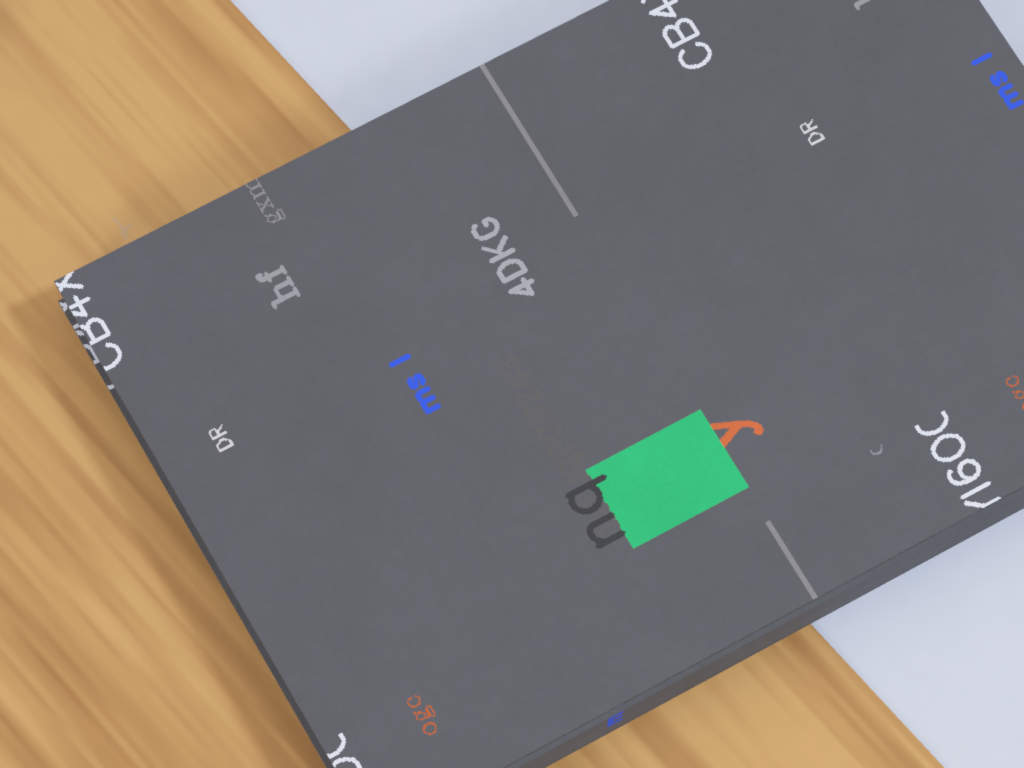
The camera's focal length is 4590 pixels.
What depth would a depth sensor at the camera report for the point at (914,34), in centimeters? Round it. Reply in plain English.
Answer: Close to 84 cm.
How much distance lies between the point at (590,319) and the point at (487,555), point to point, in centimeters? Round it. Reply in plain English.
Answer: Best guess: 5 cm.
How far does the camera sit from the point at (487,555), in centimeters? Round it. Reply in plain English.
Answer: It's 80 cm away.
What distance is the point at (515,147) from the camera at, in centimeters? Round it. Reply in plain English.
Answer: Close to 83 cm.
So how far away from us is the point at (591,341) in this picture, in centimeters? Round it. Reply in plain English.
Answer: Somewhere near 82 cm.
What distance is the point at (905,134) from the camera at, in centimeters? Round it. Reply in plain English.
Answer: Estimated at 84 cm.
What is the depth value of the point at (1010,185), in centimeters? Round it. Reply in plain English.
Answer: 83 cm or so.
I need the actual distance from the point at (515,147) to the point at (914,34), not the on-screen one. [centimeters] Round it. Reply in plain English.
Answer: Approximately 8 cm.
